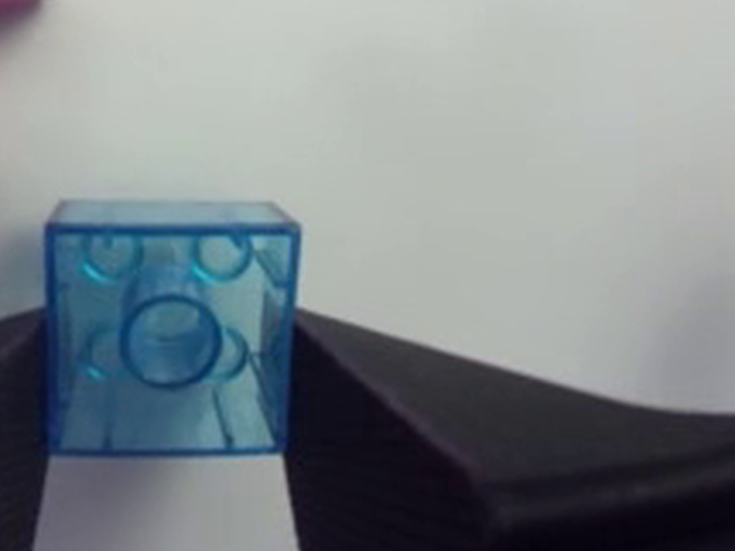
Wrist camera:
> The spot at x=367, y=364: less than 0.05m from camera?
no
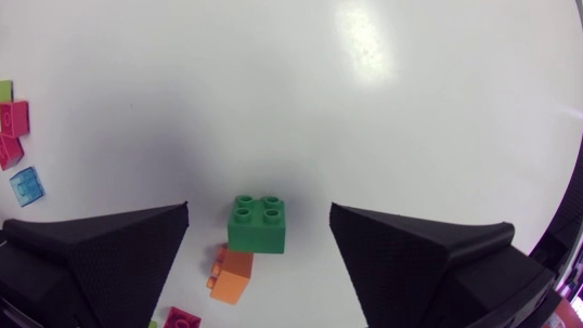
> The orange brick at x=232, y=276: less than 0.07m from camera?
no
